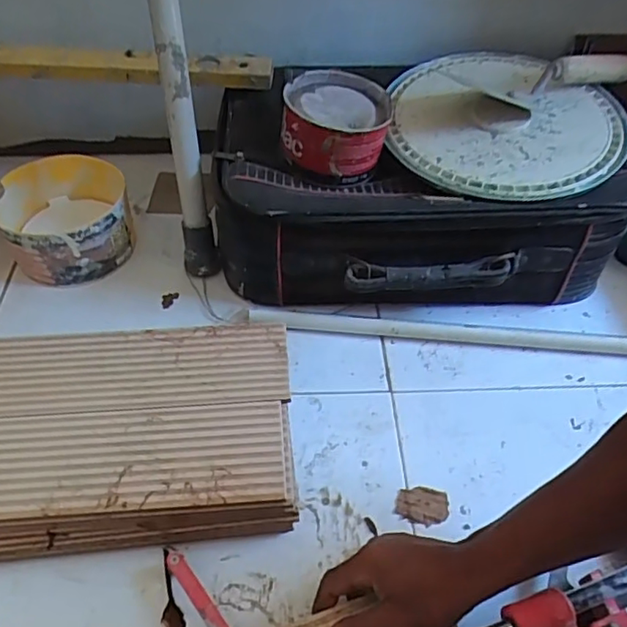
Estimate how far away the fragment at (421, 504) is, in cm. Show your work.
Opposite edges: (394, 506), (449, 506)
True size ~ 5.5 cm
Size in pixels = 449 - 394 = 55 px
Focal length ~ 580 px
Depth = focal length * true size / size in pixels = 580 * 5.5 / 55 = 58.0 cm
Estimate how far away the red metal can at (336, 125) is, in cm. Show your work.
Opposite edges: (280, 125), (390, 125)
True size ~ 13.3 cm
Size in pixels = 390 - 280 = 110 px
Depth = focal length * true size / size in pixels = 580 * 13.3 / 110 = 70.1 cm
